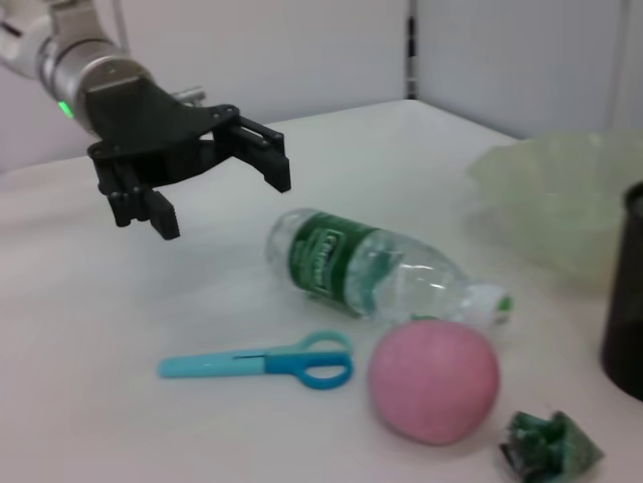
The spot at pixel (506,46) is at a depth of 73.7 cm.
The distance separating the spot at pixel (182,371) and the spot at pixel (506,46) is roughly 56.5 cm.
In this image, the depth of the spot at pixel (320,98) is roughly 92.3 cm.
In camera coordinates, the spot at pixel (273,101) has a depth of 90.5 cm.
In this photo, of the spot at pixel (60,238) and the spot at pixel (203,305), the more distant one is the spot at pixel (60,238).
Weighing the spot at pixel (372,91) against the spot at pixel (182,371) for camera distance, the nearer is the spot at pixel (182,371).
Straight-line distance, the spot at pixel (273,101) to the spot at pixel (60,238): 41.8 cm.
